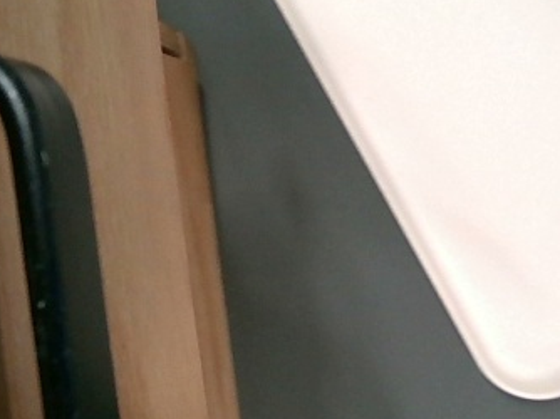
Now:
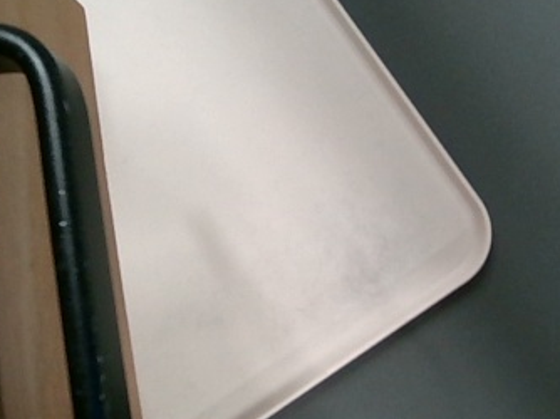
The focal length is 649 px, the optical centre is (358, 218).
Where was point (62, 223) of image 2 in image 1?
moved
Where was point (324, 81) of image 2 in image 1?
out of view
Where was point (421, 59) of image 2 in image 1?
out of view
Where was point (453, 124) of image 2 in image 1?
out of view
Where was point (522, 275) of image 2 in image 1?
out of view
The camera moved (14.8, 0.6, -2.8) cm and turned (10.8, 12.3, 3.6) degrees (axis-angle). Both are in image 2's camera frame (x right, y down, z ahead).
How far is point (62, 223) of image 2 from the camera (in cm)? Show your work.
Match in image 1: it moved, so can't triangulate
Depth by eye ~ 12.0 cm
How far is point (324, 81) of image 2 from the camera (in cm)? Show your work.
Match in image 1: out of view, so can't triangulate
Depth by eye ~ 40.8 cm
